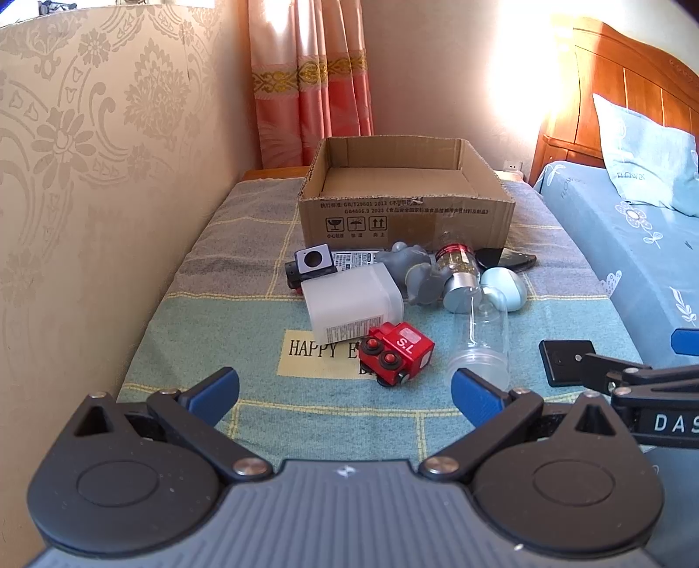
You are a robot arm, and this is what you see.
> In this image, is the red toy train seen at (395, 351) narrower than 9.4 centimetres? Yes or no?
yes
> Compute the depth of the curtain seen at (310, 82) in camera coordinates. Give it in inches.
It's roughly 21.8 inches from the lens.
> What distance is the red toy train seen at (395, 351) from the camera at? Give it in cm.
About 26.0 centimetres.
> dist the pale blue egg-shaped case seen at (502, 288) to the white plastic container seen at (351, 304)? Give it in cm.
16.1 centimetres
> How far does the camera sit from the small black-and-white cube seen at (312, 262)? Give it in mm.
Estimated at 316 millimetres.
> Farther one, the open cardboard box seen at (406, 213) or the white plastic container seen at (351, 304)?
The farther one is the open cardboard box.
